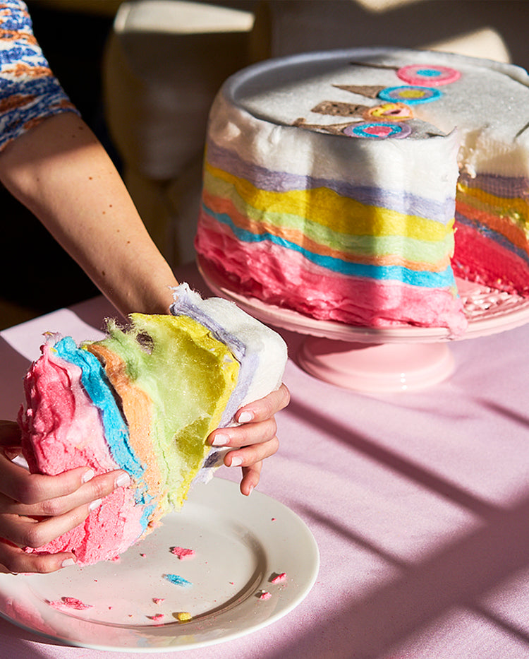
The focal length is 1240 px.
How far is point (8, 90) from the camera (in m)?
0.966
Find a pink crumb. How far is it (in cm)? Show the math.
Location: (70, 604)
Edges: (48, 602), (91, 605)
Size in pixels = sqrt((91 - 48)**2 + (605 - 602)**2) = 43 px
Real size ~ 2.7 cm
Distance = focal length * real size / size in pixels = 1240 * 2.7 / 43 = 77.9 cm
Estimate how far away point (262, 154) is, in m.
1.009
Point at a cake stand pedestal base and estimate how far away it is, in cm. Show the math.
Location: (376, 364)
Edges: (297, 360), (453, 367)
Size in pixels = sqrt((453 - 297)**2 + (367 - 360)**2) = 156 px
Real size ~ 13.3 cm
Distance = focal length * real size / size in pixels = 1240 * 13.3 / 156 = 105.7 cm
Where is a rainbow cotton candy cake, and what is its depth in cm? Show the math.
Location: (144, 409)
Edges: (39, 549), (244, 313)
Size in pixels = sqrt((244 - 39)**2 + (549 - 313)**2) = 313 px
Real size ~ 19.4 cm
Distance = focal length * real size / size in pixels = 1240 * 19.4 / 313 = 76.9 cm
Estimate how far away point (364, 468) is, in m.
0.935
